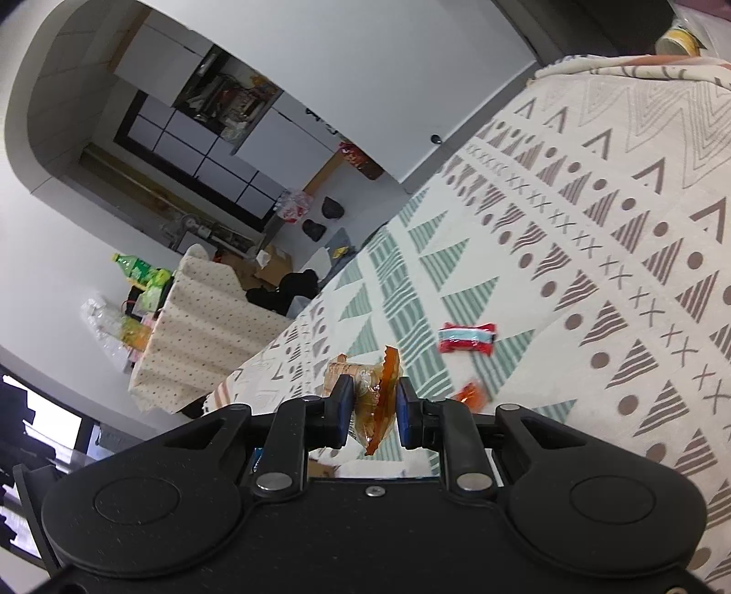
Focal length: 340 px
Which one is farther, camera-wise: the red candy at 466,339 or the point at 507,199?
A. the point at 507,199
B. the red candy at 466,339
A
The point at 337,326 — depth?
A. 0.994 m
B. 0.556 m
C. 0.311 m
B
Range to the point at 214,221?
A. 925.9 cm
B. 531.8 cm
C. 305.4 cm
C
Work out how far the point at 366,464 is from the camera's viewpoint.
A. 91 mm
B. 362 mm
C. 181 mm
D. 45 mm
B
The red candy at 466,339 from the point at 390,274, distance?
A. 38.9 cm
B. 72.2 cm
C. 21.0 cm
C
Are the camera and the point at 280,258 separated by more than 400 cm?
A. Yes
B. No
B
